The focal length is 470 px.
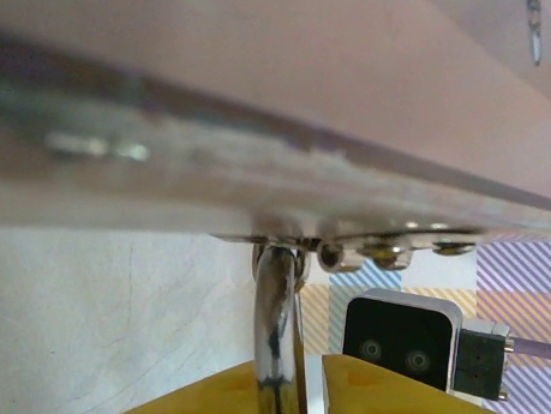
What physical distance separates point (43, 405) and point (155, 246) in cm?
11.0

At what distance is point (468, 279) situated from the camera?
558mm

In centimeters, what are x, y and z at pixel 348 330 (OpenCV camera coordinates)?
(2.9, 4.9, 18.8)

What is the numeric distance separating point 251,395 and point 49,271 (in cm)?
14.2

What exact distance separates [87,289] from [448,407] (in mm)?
181

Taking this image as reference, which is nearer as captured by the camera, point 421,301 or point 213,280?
point 421,301

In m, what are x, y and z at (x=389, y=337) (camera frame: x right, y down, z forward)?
(0.044, 0.050, 0.180)

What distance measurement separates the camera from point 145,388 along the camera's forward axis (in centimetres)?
26.9

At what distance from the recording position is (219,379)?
79mm

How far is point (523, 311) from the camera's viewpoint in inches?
21.47

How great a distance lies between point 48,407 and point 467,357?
163 millimetres

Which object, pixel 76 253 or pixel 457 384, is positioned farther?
pixel 76 253

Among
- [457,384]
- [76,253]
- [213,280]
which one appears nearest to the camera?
[457,384]

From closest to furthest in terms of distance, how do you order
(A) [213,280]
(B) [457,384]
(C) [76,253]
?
(B) [457,384], (C) [76,253], (A) [213,280]

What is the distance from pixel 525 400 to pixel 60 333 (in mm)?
549

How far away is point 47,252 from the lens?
0.607 feet

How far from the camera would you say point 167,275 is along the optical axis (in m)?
0.29

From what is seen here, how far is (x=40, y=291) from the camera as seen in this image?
0.18 meters

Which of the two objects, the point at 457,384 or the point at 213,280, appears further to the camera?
the point at 213,280

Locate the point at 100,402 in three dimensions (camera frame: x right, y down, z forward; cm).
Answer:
(-8.2, 9.2, 22.3)

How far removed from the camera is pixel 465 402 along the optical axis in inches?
2.73

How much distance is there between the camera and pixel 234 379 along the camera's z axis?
0.08 m
